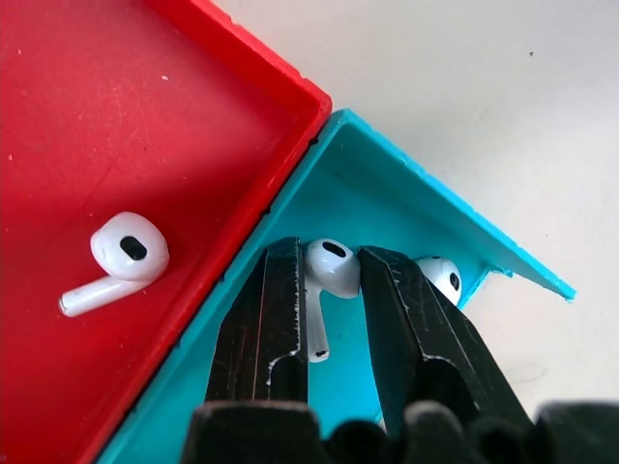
Relative to the camera, the tray at column 406, row 208 sits at a depth of 11.1 cm.
The image puts the earbuds at column 333, row 267 at a depth of 9.4 cm.
The direct distance between the spot at pixel column 355, row 287 and the earbuds at column 333, row 267 works out to 0.9 cm.
The distance from the camera to the spot at pixel column 355, row 287 comes out to 9.8 cm.
